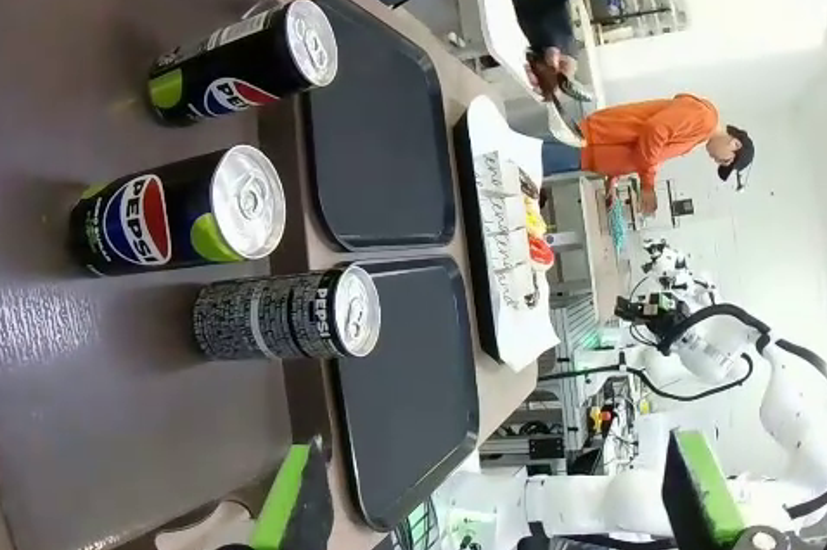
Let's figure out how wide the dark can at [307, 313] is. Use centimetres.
4.7 cm.
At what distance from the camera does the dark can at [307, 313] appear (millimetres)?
332 mm.
